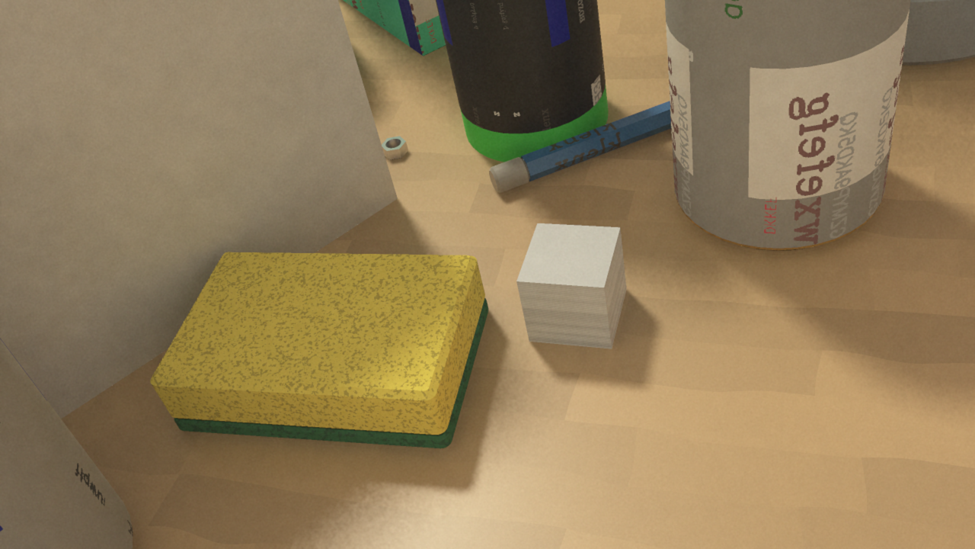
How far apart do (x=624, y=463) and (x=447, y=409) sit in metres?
0.055

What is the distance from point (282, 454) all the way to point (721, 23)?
188mm

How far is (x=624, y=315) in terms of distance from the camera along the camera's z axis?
326 millimetres

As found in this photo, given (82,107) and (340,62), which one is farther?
(340,62)

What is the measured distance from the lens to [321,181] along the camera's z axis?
36.5 cm

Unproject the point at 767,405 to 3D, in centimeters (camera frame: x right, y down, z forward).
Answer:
(8.4, 3.9, 28.9)

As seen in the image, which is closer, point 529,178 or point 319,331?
point 319,331

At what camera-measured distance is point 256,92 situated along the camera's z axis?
33.0 cm

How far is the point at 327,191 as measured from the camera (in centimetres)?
36.9

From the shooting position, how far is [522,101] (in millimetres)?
377

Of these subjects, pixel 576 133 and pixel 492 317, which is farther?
pixel 576 133

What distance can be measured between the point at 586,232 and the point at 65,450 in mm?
168

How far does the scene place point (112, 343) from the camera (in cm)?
33.6

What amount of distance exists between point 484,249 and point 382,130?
4.01 inches

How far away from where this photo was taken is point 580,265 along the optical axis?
306 mm

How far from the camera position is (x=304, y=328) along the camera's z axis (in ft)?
1.016

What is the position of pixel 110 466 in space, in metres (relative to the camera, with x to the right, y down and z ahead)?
(-0.123, 0.063, 0.316)
